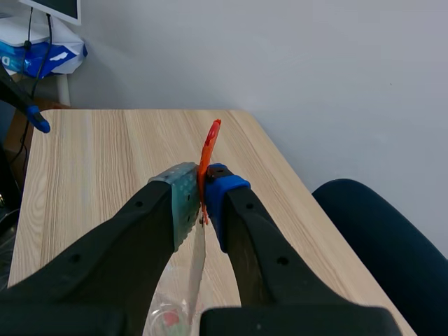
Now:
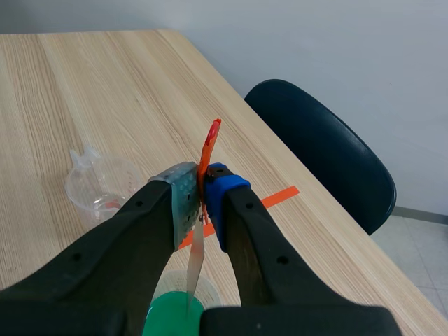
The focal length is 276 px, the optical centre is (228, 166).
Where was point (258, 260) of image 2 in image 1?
on the gripper
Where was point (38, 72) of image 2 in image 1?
[119, 148]
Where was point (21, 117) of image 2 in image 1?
[96, 196]
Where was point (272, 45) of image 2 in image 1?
[342, 135]
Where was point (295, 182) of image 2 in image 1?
hidden
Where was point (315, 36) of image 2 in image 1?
[390, 132]
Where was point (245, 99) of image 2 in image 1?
[313, 194]
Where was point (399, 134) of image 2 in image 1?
out of view
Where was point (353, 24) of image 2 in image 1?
[434, 125]
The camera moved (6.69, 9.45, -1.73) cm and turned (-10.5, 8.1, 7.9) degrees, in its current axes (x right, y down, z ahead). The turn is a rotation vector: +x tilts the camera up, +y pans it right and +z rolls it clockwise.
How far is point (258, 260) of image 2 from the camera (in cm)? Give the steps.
Same point in image 1: it moves with the camera, so can't triangulate
Depth by eye: about 6.5 cm
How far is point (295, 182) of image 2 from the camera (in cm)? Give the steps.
Same point in image 1: hidden, so can't triangulate
Depth by eye: about 55.5 cm
